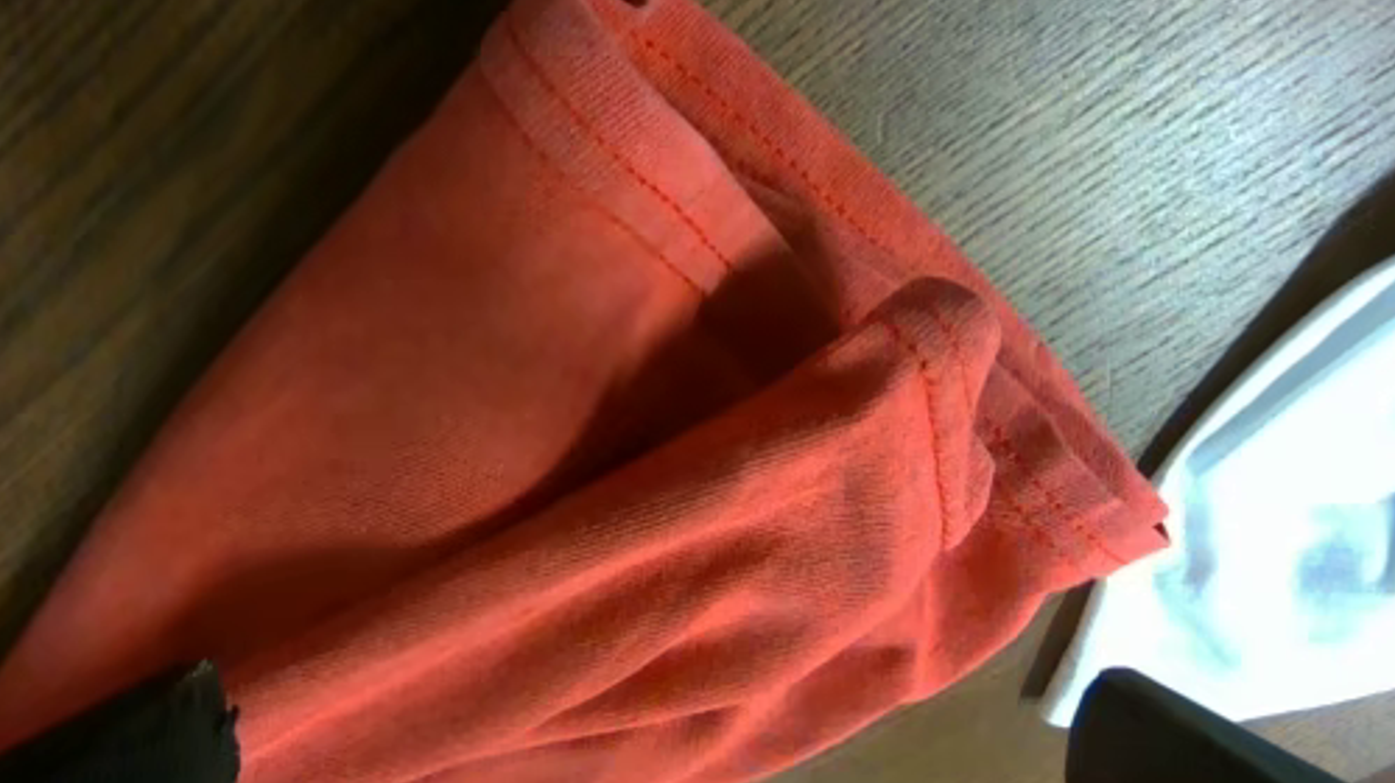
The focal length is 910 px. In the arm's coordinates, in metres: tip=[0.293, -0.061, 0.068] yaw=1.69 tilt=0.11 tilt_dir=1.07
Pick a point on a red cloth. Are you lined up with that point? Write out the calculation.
Red cloth: at (638, 468)
Going straight down, the gripper lands at: (621, 424)
Gap right in the image: about 0.003 m
Gap up in the image: about -0.004 m
Image right, in the arm's axes = (cos(yaw), sin(yaw)) = (cos(1.69), sin(1.69)) = (-0.119, 0.993)
Image up, in the arm's axes = (-sin(yaw), cos(yaw)) = (-0.993, -0.119)
Move = gap right * image right + gap up * image up = 0.003 * (-0.119, 0.993) + (-0.004) * (-0.993, -0.119) = (0.004, 0.003) m
New position = tip + move = (0.293, -0.061) + (0.004, 0.003) = (0.297, -0.058) m
Length of the move = sqrt(0.004^2 + 0.003^2) = 0.005 m
Lined up (within 0.02 m)? 0.005 < 0.02, so yes
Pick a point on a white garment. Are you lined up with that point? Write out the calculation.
White garment: at (1351, 577)
Going straight down, the gripper lands at: (621, 424)
Gap right in the image: about 0.155 m
Gap up in the image: about -0.053 m
Image right, in the arm's axes = (cos(yaw), sin(yaw)) = (cos(1.69), sin(1.69)) = (-0.119, 0.993)
Image up, in the arm's axes = (-sin(yaw), cos(yaw)) = (-0.993, -0.119)
Move = gap right * image right + gap up * image up = 0.155 * (-0.119, 0.993) + (-0.053) * (-0.993, -0.119) = (0.034, 0.160) m
New position = tip + move = (0.293, -0.061) + (0.034, 0.160) = (0.327, 0.099) m
Length of the move = sqrt(0.034^2 + 0.160^2) = 0.164 m
Lined up (within 0.02 m)? 0.164 >= 0.02, so no
